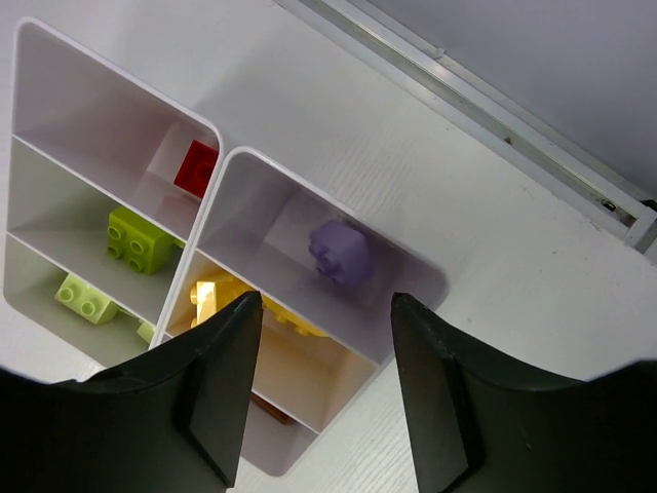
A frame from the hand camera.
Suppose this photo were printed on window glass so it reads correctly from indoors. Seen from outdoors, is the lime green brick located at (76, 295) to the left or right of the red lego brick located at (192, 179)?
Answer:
right
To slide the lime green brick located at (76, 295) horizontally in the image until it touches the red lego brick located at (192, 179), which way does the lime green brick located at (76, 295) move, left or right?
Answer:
right
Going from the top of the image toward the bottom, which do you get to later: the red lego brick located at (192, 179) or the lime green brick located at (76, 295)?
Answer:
the lime green brick
